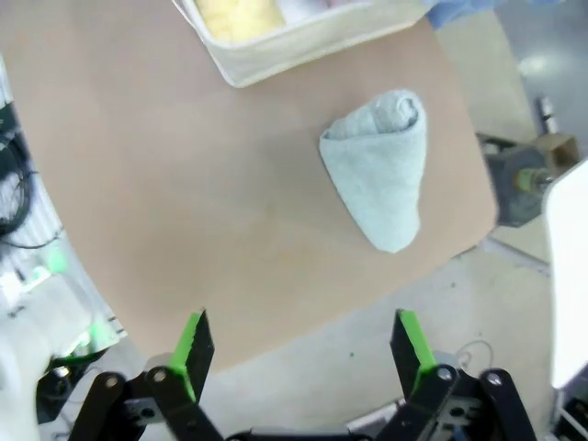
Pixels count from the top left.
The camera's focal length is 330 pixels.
(1) Need depth of the spot at pixel (403, 58) from the camera. Use a full sentence.
Solution: Seen from the camera, the spot at pixel (403, 58) lies at a depth of 39.7 centimetres.
(2) Need depth of the spot at pixel (430, 390) from the camera. Use a full sentence.
Solution: Seen from the camera, the spot at pixel (430, 390) lies at a depth of 8.4 centimetres.
(3) Need depth of the spot at pixel (231, 163) from the camera. Use a full sentence.
Solution: Seen from the camera, the spot at pixel (231, 163) lies at a depth of 40.5 centimetres.
(4) Need depth of the spot at pixel (275, 259) from the camera. Use a full sentence.
Solution: Seen from the camera, the spot at pixel (275, 259) lies at a depth of 44.1 centimetres.
(5) Need depth of the spot at pixel (127, 83) from the camera. Use a full sentence.
Solution: Seen from the camera, the spot at pixel (127, 83) lies at a depth of 36.3 centimetres.
(6) Need depth of the spot at pixel (449, 50) from the camera. Use a full sentence.
Solution: Seen from the camera, the spot at pixel (449, 50) lies at a depth of 127.5 centimetres.
(7) What's the straight distance from the spot at pixel (430, 390) over to the spot at pixel (403, 58)? Use a full sentence.
Solution: Measured point to point, the spot at pixel (430, 390) and the spot at pixel (403, 58) are 43.3 centimetres apart.
